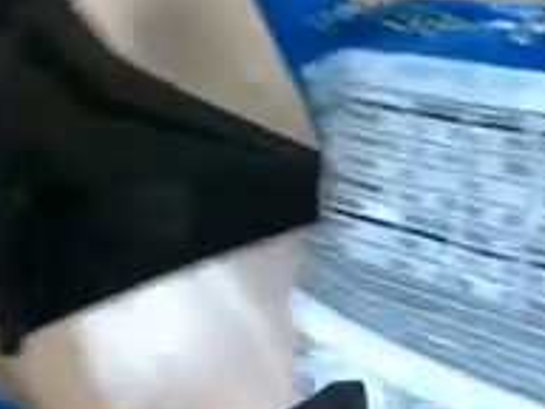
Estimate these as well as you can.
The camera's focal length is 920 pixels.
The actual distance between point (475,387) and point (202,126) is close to 9.1 centimeters.
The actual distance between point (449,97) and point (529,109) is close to 1.9 centimeters.
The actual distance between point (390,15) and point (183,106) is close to 5.8 centimeters.
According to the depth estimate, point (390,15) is 18.3 centimeters from the camera.
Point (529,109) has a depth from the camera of 14.8 centimeters.
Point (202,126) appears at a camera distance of 21.7 centimeters.
